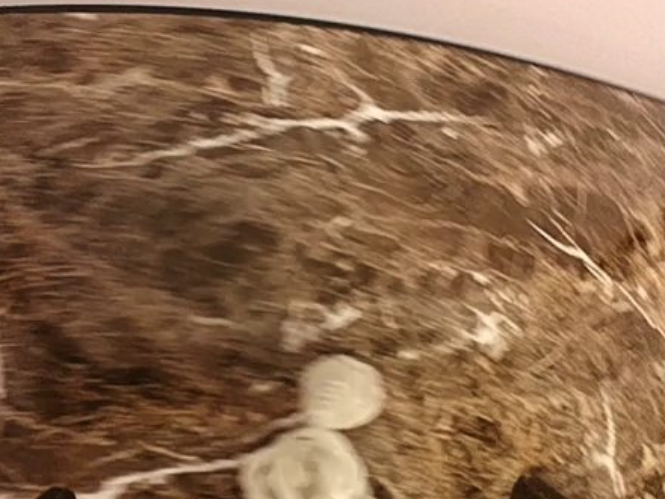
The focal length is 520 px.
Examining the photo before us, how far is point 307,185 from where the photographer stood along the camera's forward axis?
0.299 meters

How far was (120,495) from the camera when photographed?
19.5cm

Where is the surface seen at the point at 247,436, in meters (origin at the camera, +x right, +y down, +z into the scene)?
(-0.038, 0.086, 0.225)

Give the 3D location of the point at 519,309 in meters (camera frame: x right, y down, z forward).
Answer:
(0.115, 0.036, 0.306)

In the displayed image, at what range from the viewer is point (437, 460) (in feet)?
0.811

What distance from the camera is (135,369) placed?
22.3 centimetres

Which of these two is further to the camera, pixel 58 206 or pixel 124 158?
pixel 124 158

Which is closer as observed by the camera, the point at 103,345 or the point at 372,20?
the point at 103,345

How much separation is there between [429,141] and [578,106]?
19.3 centimetres

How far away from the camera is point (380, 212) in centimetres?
30.6

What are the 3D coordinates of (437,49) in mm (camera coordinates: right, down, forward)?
(89, -164, 402)

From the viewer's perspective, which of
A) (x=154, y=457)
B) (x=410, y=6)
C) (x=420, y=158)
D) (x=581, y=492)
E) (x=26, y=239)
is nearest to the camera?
(x=154, y=457)

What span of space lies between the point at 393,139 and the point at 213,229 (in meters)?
0.139

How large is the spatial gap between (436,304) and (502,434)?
83 millimetres

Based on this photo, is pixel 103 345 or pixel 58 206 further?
pixel 58 206

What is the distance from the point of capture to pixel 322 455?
0.174 m

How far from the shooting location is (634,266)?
36.1 centimetres

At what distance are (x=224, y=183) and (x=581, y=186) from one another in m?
0.277

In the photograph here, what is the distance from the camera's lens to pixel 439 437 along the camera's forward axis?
0.253 meters

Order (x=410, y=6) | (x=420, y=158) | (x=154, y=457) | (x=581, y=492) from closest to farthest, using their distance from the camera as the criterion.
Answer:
(x=154, y=457), (x=581, y=492), (x=420, y=158), (x=410, y=6)

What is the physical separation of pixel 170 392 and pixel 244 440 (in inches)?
1.60

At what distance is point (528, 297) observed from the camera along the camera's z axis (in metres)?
0.312

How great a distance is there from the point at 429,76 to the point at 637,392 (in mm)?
276
